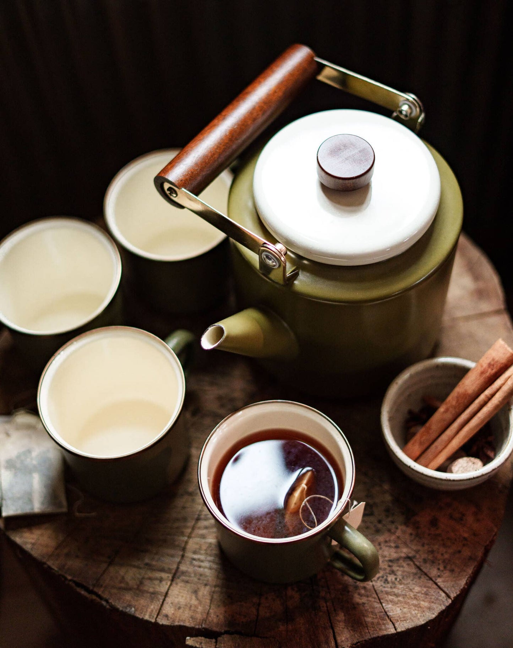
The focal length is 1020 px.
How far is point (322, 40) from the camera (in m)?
0.78
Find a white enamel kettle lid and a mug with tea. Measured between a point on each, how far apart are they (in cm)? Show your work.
White enamel kettle lid: at (346, 210), depth ≈ 55.8 cm
Mug with tea: at (283, 494), depth ≈ 55.9 cm
Offset across the image ≈ 15.9 cm
Depth offset = 55.9 - 55.8 = 0.1 cm
Straight-line distance = √(offset across the image² + depth offset²) = √(15.9² + 0.1²) = 15.9 cm
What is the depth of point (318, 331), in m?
0.57
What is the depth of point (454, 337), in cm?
66.8
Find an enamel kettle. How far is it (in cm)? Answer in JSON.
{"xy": [326, 228], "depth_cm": 55.1}
